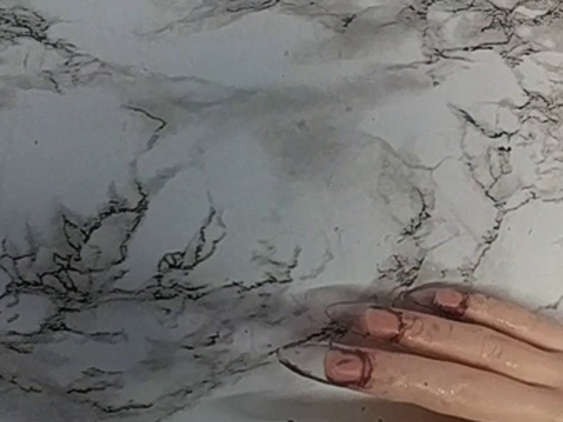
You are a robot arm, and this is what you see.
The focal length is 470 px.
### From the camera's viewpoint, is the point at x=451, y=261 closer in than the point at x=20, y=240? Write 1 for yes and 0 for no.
0

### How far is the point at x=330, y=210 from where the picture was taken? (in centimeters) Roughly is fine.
16 cm.

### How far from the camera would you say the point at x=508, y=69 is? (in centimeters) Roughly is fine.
19 cm.

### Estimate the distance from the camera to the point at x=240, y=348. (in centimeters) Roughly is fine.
15 cm.

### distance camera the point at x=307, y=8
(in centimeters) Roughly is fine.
17 cm.

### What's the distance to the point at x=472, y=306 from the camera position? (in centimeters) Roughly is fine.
16 cm.

